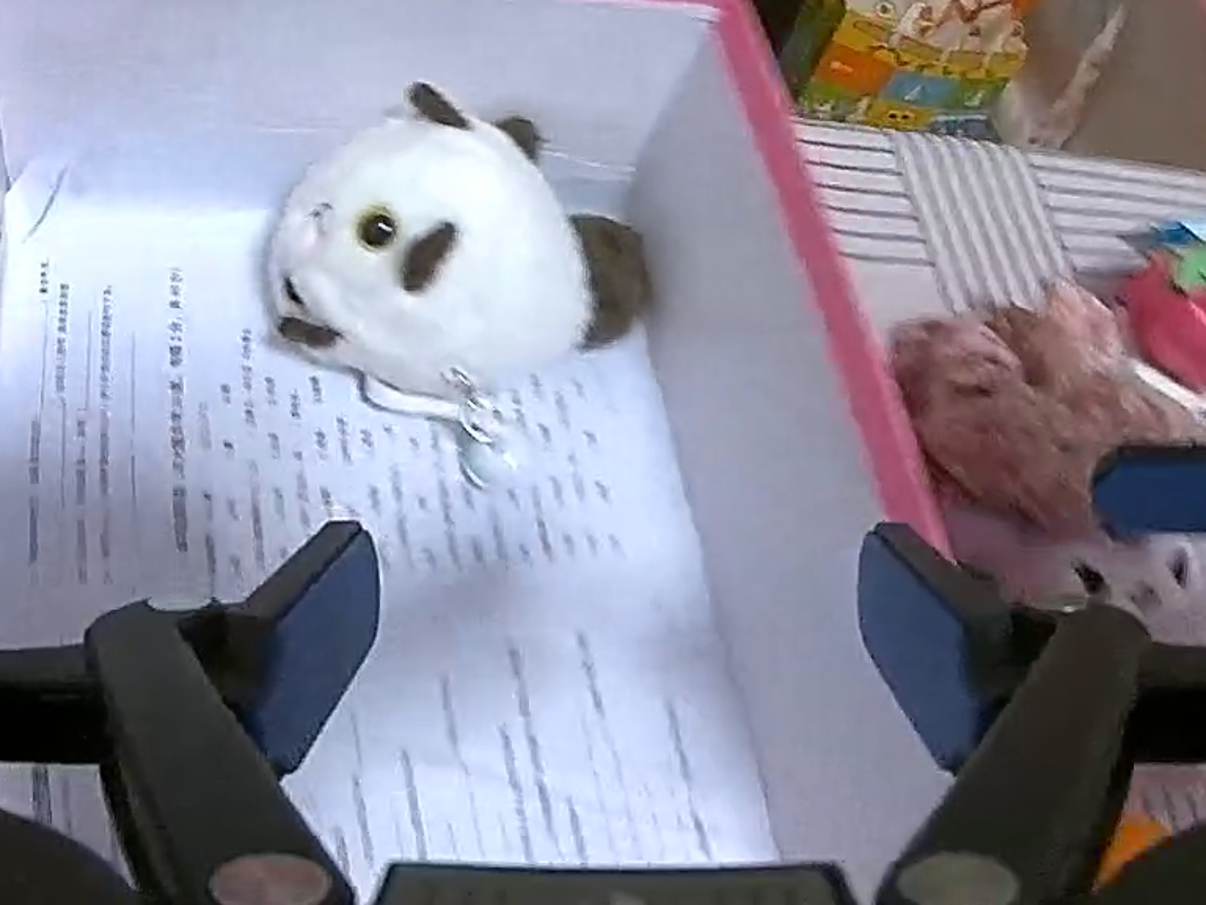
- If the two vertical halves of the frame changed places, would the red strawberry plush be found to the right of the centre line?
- no
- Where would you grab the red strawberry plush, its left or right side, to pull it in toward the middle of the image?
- left
